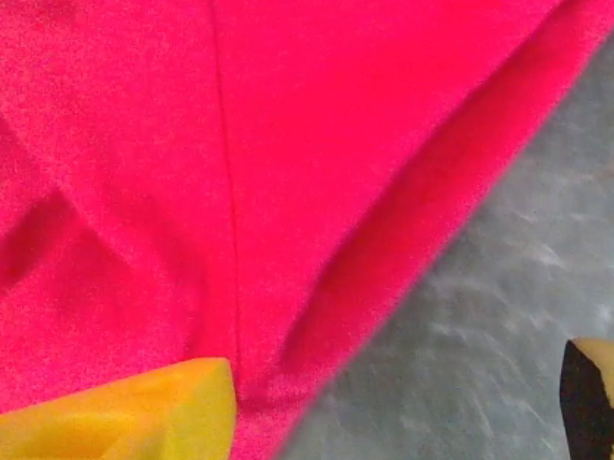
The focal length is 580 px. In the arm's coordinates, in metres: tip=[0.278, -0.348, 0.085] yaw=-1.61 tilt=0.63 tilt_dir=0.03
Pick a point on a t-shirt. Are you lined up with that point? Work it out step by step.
T-shirt: at (366, 24)
Going straight down, the gripper lands at: (412, 324)
Error right in the image ≈ -0.009 m
Error up in the image ≈ 0.077 m
Image right, in the arm's axes = (cos(yaw), sin(yaw)) = (cos(-1.61), sin(-1.61)) = (-0.039, -0.999)
Image up, in the arm's axes = (-sin(yaw), cos(yaw)) = (0.999, -0.039)
Move = error right * image right + error up * image up = -0.009 * (-0.039, -0.999) + 0.077 * (0.999, -0.039) = (0.077, 0.006) m
New position = tip + move = (0.278, -0.348) + (0.077, 0.006) = (0.355, -0.342) m
Distance to move = sqrt(0.077^2 + 0.006^2) = 0.077 m
Lined up (within 0.02 m)? 0.077 >= 0.02, so no
